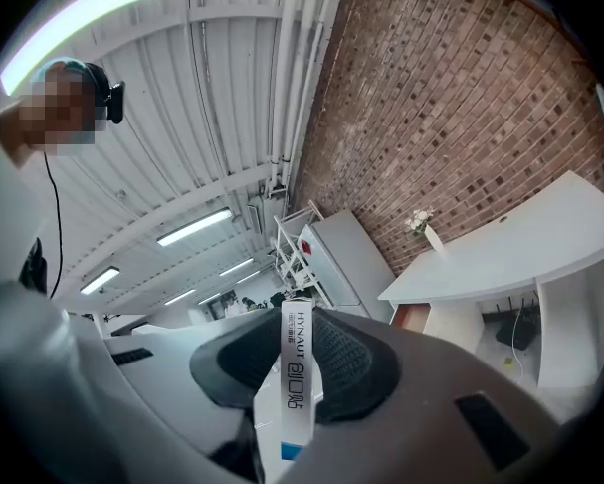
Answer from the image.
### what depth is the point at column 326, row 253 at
132.1 centimeters.

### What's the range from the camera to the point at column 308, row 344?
9.4 centimeters.

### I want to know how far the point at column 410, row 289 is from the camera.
74.8 centimeters.

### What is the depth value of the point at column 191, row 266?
339.5 centimeters.

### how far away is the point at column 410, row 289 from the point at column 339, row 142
139.9 centimeters.

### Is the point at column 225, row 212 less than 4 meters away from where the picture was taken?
Yes.

